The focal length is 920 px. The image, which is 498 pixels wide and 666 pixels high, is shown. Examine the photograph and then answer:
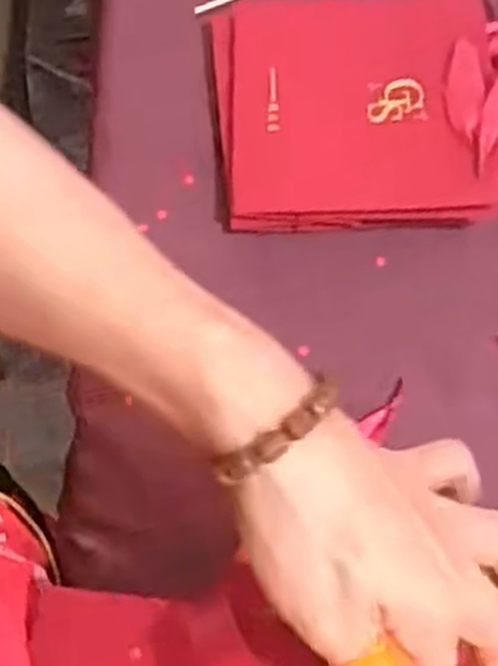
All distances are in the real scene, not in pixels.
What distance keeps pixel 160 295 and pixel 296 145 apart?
254mm

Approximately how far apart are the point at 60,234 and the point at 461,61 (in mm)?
321

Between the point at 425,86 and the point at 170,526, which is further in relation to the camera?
the point at 425,86

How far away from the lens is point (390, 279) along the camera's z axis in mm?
512

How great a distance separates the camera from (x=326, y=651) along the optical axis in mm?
269

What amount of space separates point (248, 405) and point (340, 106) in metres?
0.29

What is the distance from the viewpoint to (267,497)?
0.858 feet

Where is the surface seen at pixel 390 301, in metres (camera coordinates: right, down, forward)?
(0.075, -0.017, 0.506)

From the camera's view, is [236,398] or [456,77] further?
[456,77]

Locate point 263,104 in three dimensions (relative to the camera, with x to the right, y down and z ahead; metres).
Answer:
(0.008, -0.127, 0.515)

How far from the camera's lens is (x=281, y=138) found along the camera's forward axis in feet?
1.67

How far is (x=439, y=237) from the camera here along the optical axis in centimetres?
52.3

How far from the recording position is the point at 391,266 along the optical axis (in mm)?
514

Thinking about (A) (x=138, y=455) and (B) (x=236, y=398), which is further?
(A) (x=138, y=455)

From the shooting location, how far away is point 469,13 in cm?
52.8

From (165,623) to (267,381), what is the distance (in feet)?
0.42

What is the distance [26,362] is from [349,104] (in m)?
0.94

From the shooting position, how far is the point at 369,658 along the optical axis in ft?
0.89

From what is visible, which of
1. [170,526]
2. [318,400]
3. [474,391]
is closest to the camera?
[318,400]

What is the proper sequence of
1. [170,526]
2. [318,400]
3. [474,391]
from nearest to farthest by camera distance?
[318,400] → [170,526] → [474,391]

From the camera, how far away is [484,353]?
1.627ft

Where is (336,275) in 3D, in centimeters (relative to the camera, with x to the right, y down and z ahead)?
(4.7, -3.1, 51.2)

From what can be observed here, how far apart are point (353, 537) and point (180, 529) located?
0.19 m
